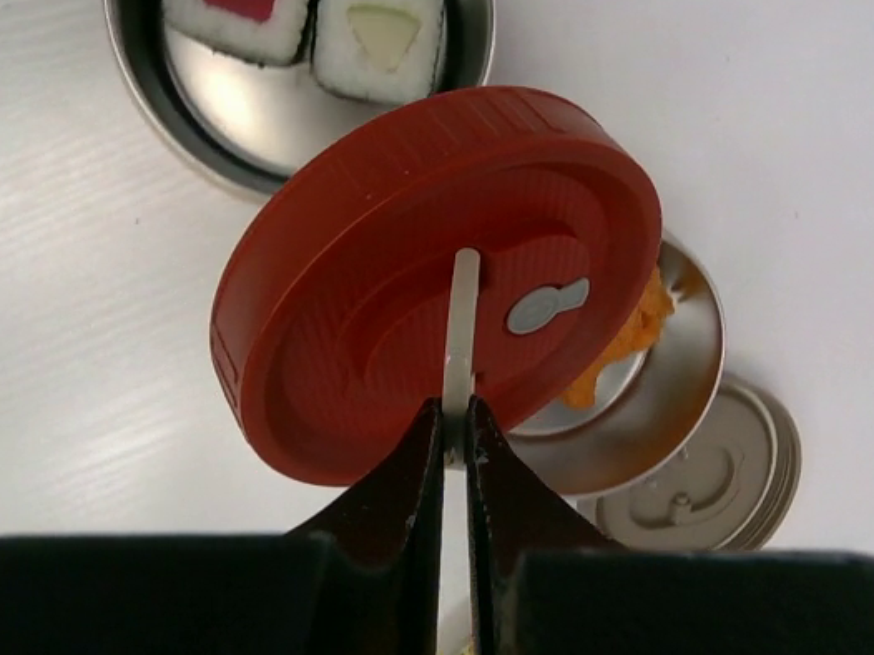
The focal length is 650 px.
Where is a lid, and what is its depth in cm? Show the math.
Location: (331, 298)
Opposite edges: (237, 415), (620, 149)
Apparent size = √((620 - 237)² + (415 - 149)²) = 466 px
Real size ≈ 9.7 cm
Depth = focal length · real size / apparent size = 650 · 9.7 / 466 = 13.5 cm
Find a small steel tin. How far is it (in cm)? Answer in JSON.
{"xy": [250, 123], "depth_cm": 23.6}
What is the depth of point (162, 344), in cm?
25.1
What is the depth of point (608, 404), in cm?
30.2
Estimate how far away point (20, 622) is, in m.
0.03
